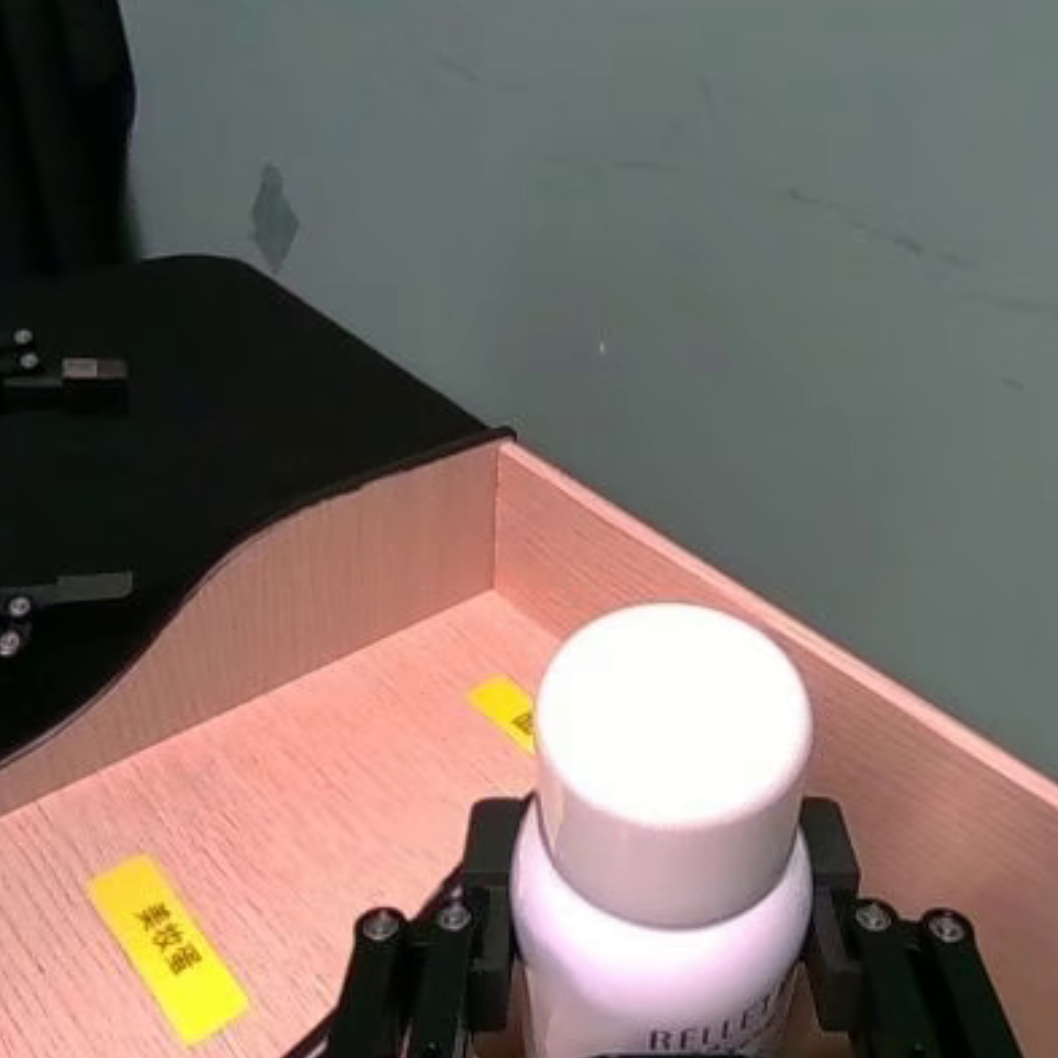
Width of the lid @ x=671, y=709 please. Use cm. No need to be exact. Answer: about 3 cm
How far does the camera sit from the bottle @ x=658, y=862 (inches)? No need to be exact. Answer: about 5 in
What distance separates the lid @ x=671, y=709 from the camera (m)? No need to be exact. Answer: about 0.13 m
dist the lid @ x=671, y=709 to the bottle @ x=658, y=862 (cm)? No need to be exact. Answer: about 2 cm
